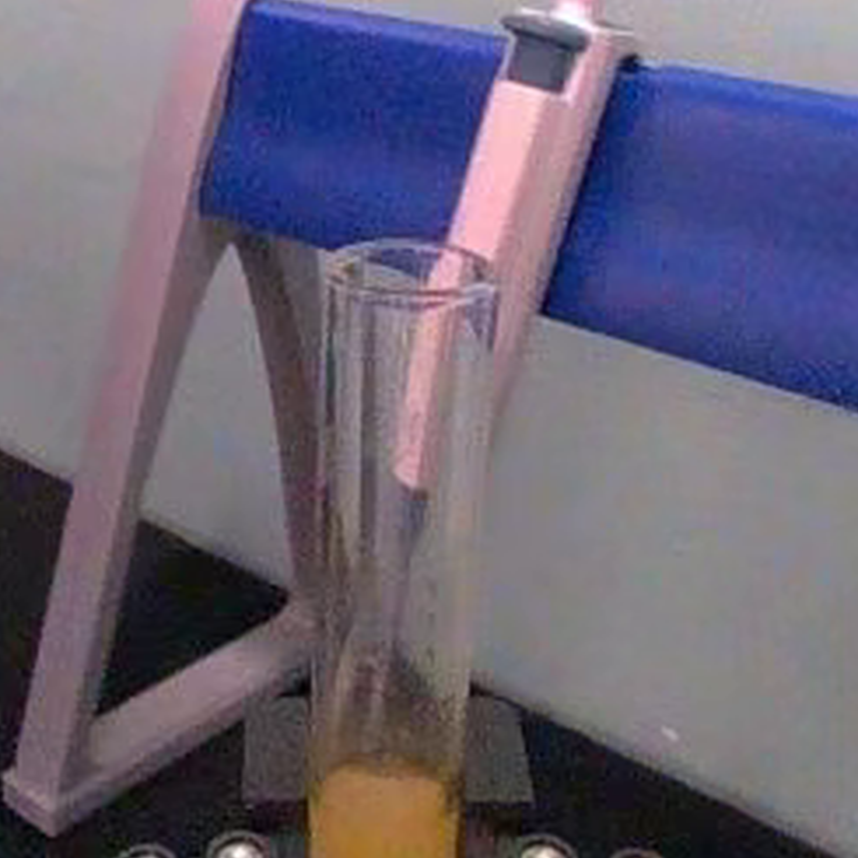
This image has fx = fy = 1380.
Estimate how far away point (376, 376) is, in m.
0.123
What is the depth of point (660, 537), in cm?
49.3
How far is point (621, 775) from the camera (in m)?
0.504
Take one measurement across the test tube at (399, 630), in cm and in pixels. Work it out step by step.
Physical size ≈ 1.5 cm
Edge pixels: (319, 628), (469, 633)
Size in the image = √((469 - 319)² + (633 - 628)²) = 150 px
